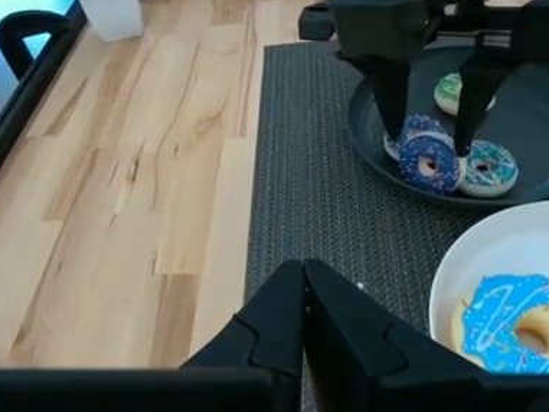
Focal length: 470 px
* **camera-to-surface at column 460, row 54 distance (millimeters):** 441
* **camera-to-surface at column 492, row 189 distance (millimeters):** 338
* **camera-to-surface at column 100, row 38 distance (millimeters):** 606
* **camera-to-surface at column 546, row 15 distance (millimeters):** 235
